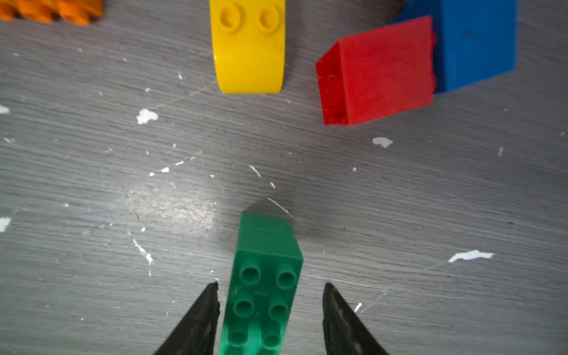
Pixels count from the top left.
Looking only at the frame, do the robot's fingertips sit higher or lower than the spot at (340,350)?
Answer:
higher
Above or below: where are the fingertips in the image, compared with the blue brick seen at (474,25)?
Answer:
below
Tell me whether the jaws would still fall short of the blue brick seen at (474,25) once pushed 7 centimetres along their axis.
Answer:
no
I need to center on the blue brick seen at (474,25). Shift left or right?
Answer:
right
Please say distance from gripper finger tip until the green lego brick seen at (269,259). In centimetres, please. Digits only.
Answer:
1.8
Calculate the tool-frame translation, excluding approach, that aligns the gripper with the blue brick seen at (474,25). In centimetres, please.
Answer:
right 7.9, then up 10.4
